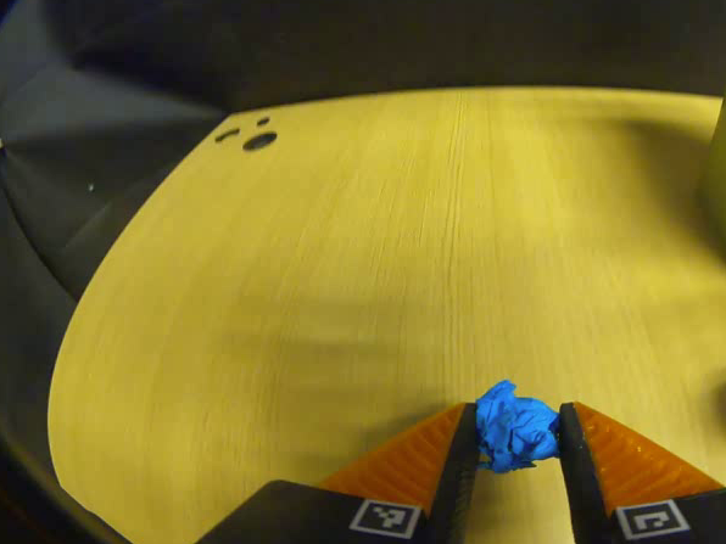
Comparing how far point column 637, row 295 and point column 284, row 9 are from the camera, the nearer is point column 637, row 295.
From the lens, point column 562, row 324 is about 24 centimetres away.
Comparing point column 288, row 24 and point column 609, row 218, the smaller distance from the camera belongs to point column 609, row 218.
Straight-line distance, the crumpled paper at column 515, row 431 to point column 433, row 447: 3 centimetres.
Of the crumpled paper at column 515, row 431 and point column 463, row 40, the camera is farther from point column 463, row 40.
The camera's distance to point column 433, row 447 comes out to 11 centimetres.
The distance from point column 637, row 295 to point column 609, row 218 is 10 centimetres.
